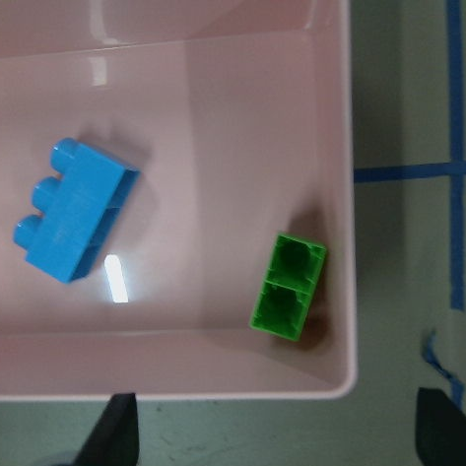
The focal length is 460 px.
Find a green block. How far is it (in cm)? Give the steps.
Pixel: (296, 263)
Endpoints: (273, 333), (303, 239)
Span in pixels = √((303 - 273)² + (333 - 239)²) = 99 px
True span ≈ 6.5 cm
Depth = focal length × true span / span in pixels = 460 × 6.5 / 99 = 30.2 cm
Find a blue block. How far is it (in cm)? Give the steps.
Pixel: (82, 202)
Endpoints: (42, 269), (100, 152)
Span in pixels = √((100 - 42)² + (269 - 152)²) = 131 px
True span ≈ 9.4 cm
Depth = focal length × true span / span in pixels = 460 × 9.4 / 131 = 33.0 cm
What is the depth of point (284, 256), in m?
0.315
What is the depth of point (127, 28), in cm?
30.9
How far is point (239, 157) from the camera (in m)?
0.339
